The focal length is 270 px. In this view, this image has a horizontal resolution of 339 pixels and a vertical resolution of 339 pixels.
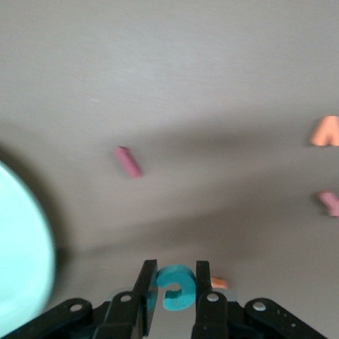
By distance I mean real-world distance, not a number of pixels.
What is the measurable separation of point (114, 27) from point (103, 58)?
0.024m

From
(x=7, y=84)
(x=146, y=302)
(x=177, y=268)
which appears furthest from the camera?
(x=7, y=84)

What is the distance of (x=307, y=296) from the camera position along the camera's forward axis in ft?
0.801

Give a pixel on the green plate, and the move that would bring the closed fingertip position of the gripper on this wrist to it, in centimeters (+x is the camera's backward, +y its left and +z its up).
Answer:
(0, 247), offset (-8.2, 14.8, -0.3)

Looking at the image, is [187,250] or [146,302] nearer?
[146,302]

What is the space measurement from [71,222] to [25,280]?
64 millimetres

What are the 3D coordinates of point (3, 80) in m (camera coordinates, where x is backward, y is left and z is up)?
(-0.220, 0.127, 0.068)

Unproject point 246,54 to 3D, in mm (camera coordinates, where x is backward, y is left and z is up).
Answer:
(-203, -58, 87)

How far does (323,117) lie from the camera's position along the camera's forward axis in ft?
0.685

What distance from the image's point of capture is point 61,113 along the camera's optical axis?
0.223 meters

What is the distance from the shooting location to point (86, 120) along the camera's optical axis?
0.731 ft

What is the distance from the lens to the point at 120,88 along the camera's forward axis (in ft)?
0.707

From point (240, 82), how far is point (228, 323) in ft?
0.551

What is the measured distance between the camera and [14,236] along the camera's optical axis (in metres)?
0.241

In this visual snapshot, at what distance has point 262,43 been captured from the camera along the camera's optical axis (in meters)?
0.201

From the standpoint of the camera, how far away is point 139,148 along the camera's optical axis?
22.5 cm

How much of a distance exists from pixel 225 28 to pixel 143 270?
17.6cm
